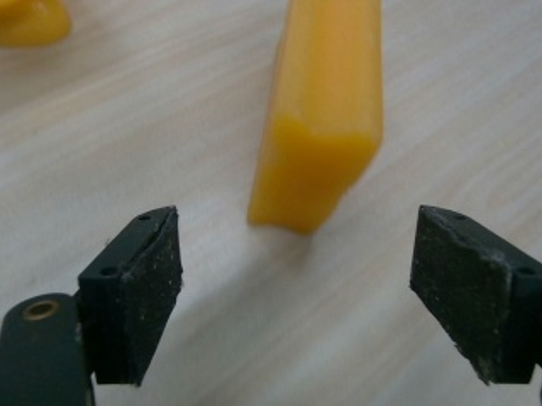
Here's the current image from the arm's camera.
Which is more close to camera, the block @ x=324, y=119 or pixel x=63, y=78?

The block @ x=324, y=119

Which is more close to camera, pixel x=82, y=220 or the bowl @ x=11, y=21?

Pixel x=82, y=220

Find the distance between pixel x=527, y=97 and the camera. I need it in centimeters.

21.4cm

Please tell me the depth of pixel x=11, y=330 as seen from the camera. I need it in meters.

0.060m

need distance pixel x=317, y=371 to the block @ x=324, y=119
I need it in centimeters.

8.8cm

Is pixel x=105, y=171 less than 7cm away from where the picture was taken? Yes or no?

No

